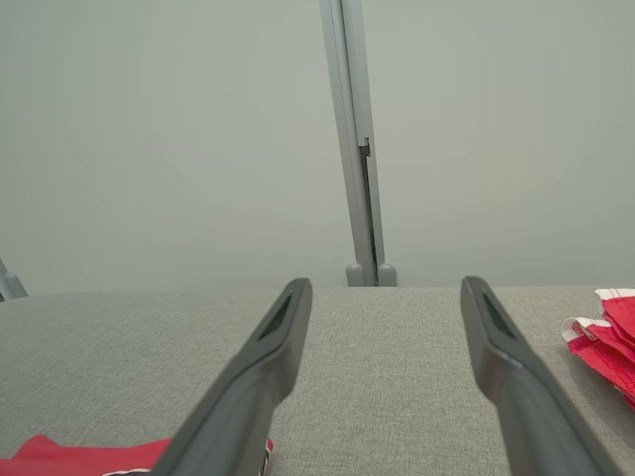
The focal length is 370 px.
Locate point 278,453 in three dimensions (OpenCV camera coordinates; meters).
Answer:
(-0.026, 0.144, 0.248)

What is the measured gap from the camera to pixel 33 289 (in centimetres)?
109.5

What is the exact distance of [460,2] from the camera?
57.0 cm

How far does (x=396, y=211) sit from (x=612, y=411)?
1.740ft

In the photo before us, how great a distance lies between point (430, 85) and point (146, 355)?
571 millimetres

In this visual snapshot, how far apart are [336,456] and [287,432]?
4.4cm

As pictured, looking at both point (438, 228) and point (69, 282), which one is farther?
point (69, 282)

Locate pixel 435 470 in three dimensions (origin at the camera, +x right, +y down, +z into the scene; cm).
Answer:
(7.1, 14.2, 21.1)

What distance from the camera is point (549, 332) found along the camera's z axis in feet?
0.993

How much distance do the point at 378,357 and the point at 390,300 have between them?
0.370ft

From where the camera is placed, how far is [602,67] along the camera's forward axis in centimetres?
52.9

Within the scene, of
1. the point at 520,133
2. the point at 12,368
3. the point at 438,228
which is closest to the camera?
the point at 12,368

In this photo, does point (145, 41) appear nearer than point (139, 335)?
No

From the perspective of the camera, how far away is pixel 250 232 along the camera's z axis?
0.832 m

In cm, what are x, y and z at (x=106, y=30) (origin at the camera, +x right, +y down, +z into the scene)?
(-39.1, -38.9, 77.2)

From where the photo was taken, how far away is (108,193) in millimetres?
908

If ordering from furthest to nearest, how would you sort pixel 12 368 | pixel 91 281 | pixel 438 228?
pixel 91 281
pixel 438 228
pixel 12 368

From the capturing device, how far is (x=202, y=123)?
30.82 inches

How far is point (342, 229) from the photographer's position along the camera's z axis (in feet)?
2.513

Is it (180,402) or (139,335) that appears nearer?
(180,402)

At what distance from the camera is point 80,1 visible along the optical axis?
0.766 meters

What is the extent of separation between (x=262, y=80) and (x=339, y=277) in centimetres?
41.1

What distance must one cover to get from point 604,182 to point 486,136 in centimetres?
22.2
